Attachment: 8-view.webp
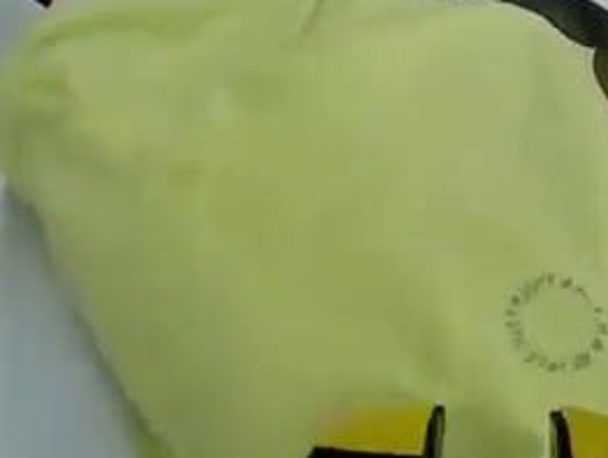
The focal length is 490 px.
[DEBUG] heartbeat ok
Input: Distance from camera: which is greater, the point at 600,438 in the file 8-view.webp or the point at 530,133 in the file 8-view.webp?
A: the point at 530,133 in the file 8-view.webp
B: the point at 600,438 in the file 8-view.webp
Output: A
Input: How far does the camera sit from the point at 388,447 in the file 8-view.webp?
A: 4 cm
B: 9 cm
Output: B
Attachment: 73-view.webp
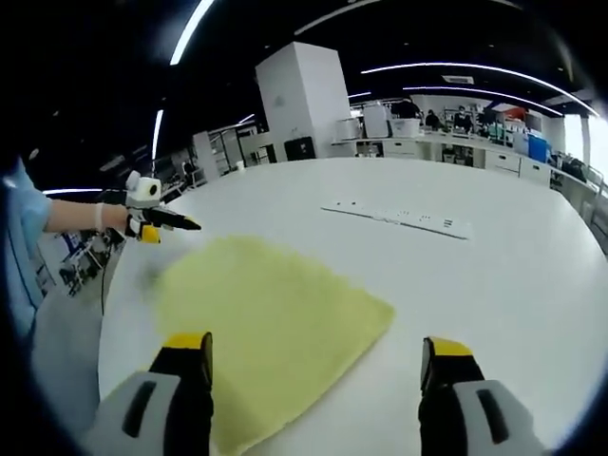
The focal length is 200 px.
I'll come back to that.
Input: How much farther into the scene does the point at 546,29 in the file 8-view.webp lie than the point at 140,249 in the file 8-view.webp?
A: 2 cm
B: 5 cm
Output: B
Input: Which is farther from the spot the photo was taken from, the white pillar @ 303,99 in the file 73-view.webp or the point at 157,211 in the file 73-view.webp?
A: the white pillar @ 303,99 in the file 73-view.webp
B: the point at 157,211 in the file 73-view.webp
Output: A
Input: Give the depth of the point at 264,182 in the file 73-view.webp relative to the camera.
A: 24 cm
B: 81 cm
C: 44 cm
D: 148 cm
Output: B
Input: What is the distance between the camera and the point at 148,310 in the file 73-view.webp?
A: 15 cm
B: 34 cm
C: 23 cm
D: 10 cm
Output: C
